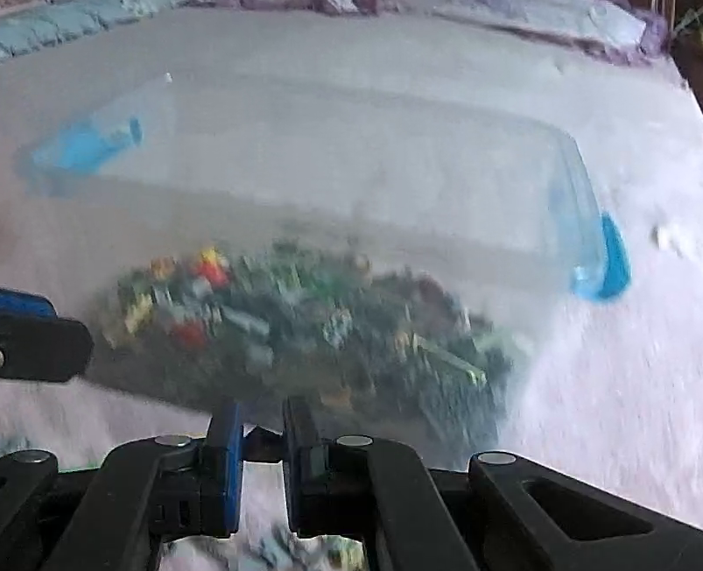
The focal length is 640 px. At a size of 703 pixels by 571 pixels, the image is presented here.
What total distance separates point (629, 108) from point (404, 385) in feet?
3.070

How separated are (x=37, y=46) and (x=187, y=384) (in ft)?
3.600

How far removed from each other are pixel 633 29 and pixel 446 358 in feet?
5.346

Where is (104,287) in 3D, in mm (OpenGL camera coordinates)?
(-126, -2, -317)

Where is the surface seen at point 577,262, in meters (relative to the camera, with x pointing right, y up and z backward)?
(0.090, 0.008, -0.247)

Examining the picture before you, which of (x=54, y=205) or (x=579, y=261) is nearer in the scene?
(x=579, y=261)

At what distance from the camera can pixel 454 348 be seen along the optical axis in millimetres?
288

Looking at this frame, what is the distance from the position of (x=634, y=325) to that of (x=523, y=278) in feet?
0.852

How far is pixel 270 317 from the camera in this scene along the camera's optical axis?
30.1cm

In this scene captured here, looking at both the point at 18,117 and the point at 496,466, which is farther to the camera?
the point at 18,117

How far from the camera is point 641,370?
413 millimetres

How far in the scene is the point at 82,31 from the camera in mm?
1250

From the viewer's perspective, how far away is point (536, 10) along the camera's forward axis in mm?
1559

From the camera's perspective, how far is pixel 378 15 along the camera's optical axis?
1490mm

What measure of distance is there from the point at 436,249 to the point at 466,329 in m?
0.049

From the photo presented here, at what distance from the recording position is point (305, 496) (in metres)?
0.098

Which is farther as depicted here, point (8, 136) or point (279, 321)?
point (8, 136)

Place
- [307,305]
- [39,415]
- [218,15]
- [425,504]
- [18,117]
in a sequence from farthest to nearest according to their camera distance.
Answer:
1. [218,15]
2. [18,117]
3. [39,415]
4. [307,305]
5. [425,504]

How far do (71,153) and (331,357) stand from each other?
0.176 metres

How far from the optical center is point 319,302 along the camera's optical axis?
0.288 metres

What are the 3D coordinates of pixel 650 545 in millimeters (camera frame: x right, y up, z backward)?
(36, -30, -67)

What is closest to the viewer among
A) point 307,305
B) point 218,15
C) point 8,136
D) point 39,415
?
point 307,305

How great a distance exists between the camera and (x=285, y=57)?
106.6cm
